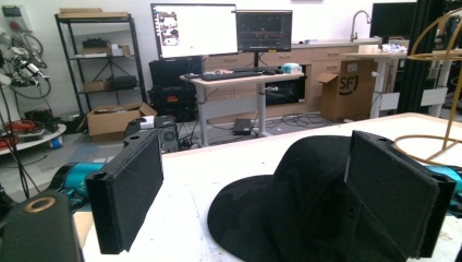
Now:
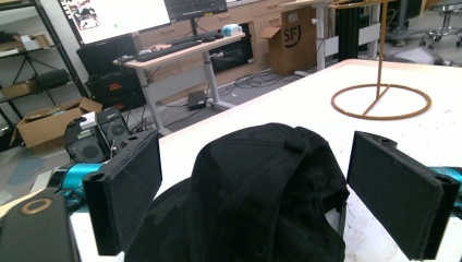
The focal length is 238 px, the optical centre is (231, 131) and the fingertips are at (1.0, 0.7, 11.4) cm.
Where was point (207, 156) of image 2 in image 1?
[304, 145]
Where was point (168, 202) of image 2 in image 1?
[243, 187]
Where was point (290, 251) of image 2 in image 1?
[364, 233]
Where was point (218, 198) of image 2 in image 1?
[314, 175]
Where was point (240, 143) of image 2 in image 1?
[332, 140]
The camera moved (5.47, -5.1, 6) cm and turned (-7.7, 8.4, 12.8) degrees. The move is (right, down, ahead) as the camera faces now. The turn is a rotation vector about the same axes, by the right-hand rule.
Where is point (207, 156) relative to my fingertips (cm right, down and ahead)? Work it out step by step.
Same point in image 1: (304, 145)
Lens distortion: small
Corrected for the turn = (304, 145) rotated by (7.7, -8.4, -12.8) degrees = (265, 101)
Parallax in x = 265 - 207 = 58 px
Pixels from centre = 265 - 231 = 34 px
Depth = (focal length * move right - pixels from centre * move ahead) / parallax = (238 * 5.47 - 34 * 6) / 58 = (1301.86 - 204) / 58 = 1097.86 / 58 = 18.9 cm
Right of the camera = (x - centre x) * depth / focal length = (207 - 231) * 18.9 / 238 = -1.9 cm
Down from the camera = (y - centre y) * depth / focal length = (156 - 131) * 18.9 / 238 = 2.0 cm
Offset = (right, down, depth) - fingertips = (-1.9, 2.0, 18.9) - (1.0, 0.7, 11.4) = (-2.9, 1.3, 7.5) cm
If I closed now, would that point be between the fingertips? no
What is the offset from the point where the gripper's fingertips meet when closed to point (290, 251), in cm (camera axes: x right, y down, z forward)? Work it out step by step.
Same point in image 1: (364, 233)
Lens distortion: small
Corrected for the turn = (364, 233) rotated by (7.7, -8.4, -12.8) degrees = (331, 167)
Parallax in y = 167 - 251 = -84 px
Pixels from centre = 167 - 131 = 36 px
Depth = (focal length * move down - pixels from centre * move ahead) / parallax = (238 * (-5.1) - 36 * 6) / (-84) = (-1213.8 - 216) / (-84) = -1429.8 / (-84) = 17.0 cm
Right of the camera ≈ 4.3 cm
Down from the camera ≈ 8.7 cm
Offset = (right, down, depth) - fingertips = (4.3, 8.7, 17.0) - (1.0, 0.7, 11.4) = (3.3, 8.0, 5.6) cm
If I closed now, would that point be between the fingertips? no
